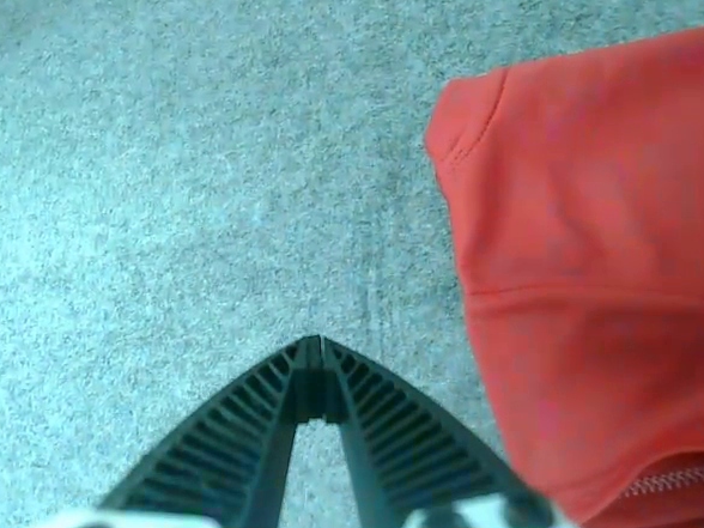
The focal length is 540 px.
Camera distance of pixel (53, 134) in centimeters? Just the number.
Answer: 40.8
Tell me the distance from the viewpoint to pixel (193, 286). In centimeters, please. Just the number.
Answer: 31.4
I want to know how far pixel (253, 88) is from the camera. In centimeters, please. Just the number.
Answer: 33.9
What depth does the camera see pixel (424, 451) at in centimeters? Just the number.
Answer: 9.2
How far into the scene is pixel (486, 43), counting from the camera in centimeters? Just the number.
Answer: 28.2
